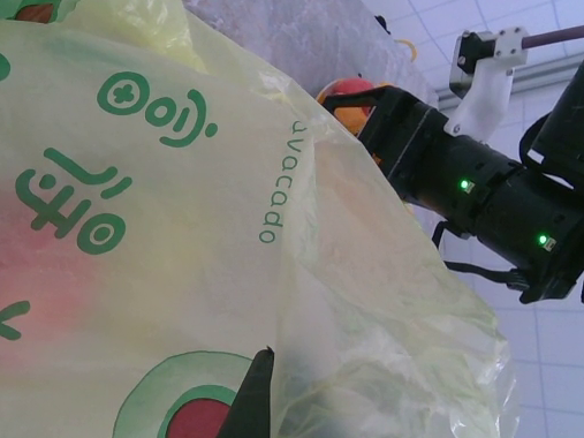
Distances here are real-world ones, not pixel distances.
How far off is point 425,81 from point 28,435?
0.709 metres

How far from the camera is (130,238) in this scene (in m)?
0.193

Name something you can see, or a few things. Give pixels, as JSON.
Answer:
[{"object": "orange fruit", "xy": [347, 90]}]

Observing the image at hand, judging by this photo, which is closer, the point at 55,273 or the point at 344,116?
the point at 55,273

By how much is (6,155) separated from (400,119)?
0.236m

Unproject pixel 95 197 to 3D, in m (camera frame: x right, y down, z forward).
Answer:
(-0.084, -0.009, 0.188)

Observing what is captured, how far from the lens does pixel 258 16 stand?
0.368 meters

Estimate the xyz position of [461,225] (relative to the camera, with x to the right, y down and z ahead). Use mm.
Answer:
(110, 4, 299)

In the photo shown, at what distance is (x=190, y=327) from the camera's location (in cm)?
19.6

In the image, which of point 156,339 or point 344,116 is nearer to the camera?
point 156,339

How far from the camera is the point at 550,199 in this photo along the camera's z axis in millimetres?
262

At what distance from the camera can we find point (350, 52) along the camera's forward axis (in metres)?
0.506

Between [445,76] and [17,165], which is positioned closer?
[17,165]

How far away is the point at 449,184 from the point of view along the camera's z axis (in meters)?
0.300

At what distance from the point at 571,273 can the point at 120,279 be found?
242 mm

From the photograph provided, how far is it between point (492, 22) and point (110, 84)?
0.598 m

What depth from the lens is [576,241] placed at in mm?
251

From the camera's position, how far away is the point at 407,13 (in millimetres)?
609
